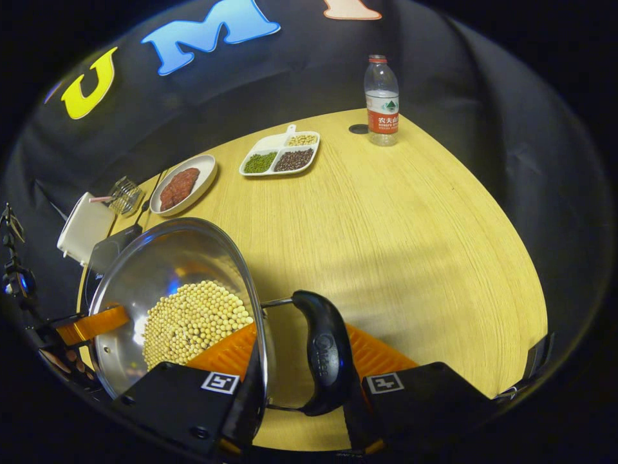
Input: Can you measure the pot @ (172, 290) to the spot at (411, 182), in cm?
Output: 38.5 cm
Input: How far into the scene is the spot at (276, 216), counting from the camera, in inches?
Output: 12.5 in
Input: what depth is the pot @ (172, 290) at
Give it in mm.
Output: 200 mm
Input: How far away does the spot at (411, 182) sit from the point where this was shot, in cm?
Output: 29.5 cm
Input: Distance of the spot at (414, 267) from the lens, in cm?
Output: 21.8 cm
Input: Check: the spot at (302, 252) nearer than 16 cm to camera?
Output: Nope
